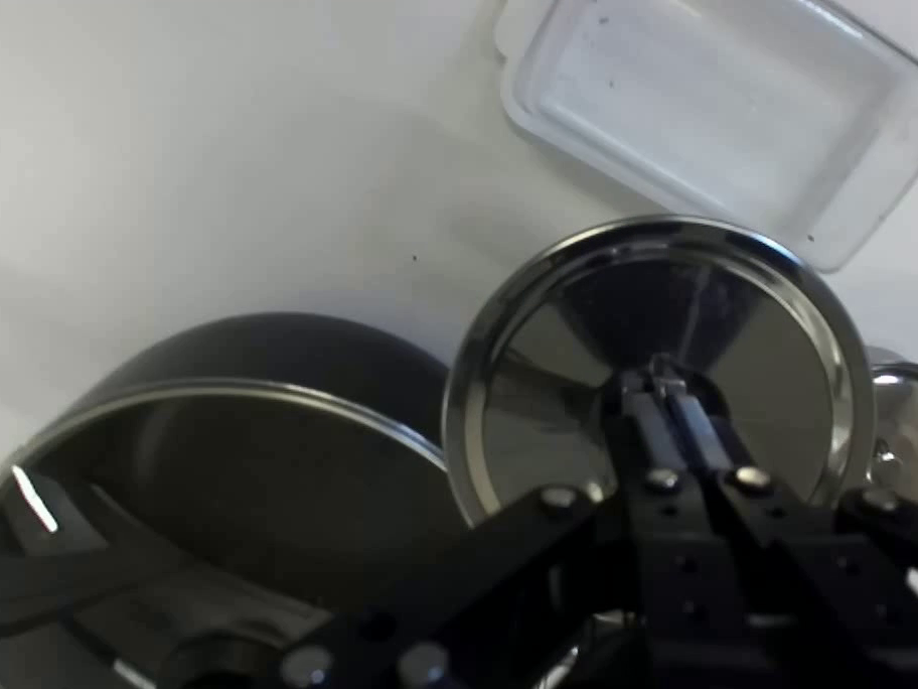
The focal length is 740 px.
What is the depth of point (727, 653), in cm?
8.2
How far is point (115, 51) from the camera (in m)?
0.327
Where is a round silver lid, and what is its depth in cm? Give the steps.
Pixel: (673, 288)
Edges: (451, 374), (863, 352)
Apparent size = √((863 − 451)² + (374 − 352)²) = 413 px
True size ≈ 10.6 cm
Distance from the camera = focal length × true size / apparent size = 740 × 10.6 / 413 = 19.0 cm
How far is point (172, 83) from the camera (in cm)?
33.2
